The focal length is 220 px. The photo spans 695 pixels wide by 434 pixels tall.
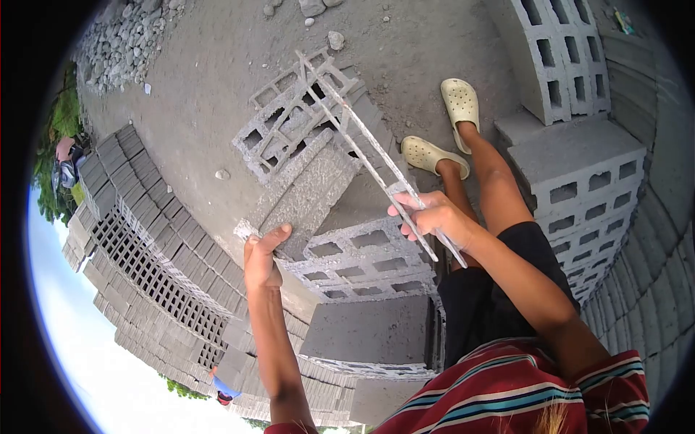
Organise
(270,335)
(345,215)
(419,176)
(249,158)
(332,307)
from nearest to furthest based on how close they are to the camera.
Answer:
(270,335)
(345,215)
(249,158)
(332,307)
(419,176)

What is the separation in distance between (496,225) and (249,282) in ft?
1.31

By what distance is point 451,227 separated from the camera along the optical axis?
0.24 metres

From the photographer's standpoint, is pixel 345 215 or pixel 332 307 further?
pixel 332 307

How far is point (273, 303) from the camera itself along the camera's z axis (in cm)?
27.6

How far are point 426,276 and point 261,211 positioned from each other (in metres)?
0.40

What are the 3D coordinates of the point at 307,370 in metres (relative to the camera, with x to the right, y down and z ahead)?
(-0.900, 2.090, 2.528)

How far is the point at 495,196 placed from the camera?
0.36 meters

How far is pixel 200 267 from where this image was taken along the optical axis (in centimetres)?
151.7

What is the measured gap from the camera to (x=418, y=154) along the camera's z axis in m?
0.75

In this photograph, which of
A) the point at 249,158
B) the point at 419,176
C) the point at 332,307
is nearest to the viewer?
the point at 249,158

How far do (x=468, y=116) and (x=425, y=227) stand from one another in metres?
0.54

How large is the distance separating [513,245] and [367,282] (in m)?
0.38

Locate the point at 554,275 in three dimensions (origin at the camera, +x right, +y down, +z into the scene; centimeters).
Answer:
(31.0, 9.2, 27.5)

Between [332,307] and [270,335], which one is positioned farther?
[332,307]

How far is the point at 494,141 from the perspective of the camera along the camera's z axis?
2.303 feet

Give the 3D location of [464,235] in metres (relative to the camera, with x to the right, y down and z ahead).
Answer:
(0.109, 0.016, 0.248)

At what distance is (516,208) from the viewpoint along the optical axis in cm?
33.6

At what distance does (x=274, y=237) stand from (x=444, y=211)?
0.21 meters

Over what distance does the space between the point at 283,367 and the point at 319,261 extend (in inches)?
12.06

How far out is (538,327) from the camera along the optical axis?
0.726ft

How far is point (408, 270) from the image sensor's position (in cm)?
51.4

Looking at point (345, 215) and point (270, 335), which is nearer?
point (270, 335)
